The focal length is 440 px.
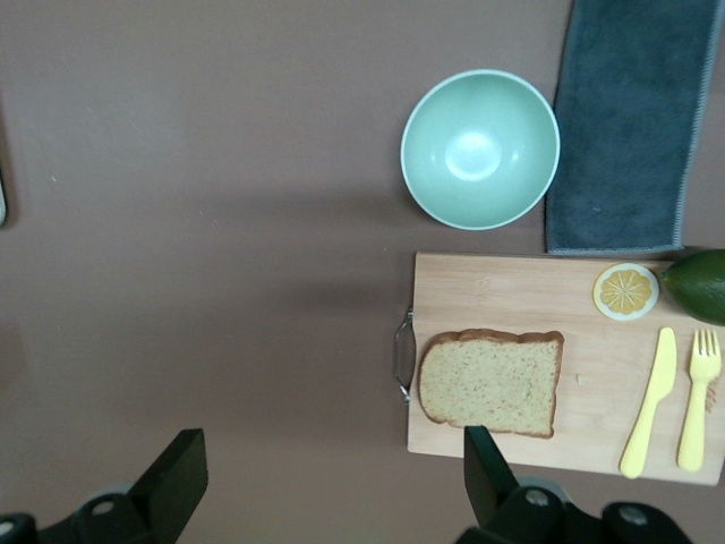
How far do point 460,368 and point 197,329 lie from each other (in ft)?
1.019

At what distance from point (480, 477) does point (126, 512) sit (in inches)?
3.64

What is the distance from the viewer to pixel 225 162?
46.8 cm

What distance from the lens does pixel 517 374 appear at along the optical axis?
452mm

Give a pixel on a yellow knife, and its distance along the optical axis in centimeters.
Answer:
[649,401], 45.0 centimeters

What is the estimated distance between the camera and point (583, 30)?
0.380m

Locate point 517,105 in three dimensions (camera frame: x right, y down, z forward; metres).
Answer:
(0.133, -0.147, 0.381)

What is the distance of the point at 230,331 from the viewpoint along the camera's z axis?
1.705 feet

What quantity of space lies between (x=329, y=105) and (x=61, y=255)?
376 mm

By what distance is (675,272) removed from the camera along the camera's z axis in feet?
1.248

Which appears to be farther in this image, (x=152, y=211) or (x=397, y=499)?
(x=397, y=499)

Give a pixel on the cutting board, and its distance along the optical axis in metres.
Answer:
(509, 289), 0.446 metres

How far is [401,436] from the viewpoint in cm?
52.1

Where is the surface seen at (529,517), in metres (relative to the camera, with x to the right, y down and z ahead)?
(0.037, 0.054, 0.097)

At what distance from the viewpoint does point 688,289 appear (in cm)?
37.2

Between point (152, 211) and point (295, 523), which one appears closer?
point (152, 211)

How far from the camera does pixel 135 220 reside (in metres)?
0.502

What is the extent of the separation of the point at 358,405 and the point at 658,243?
0.359 metres
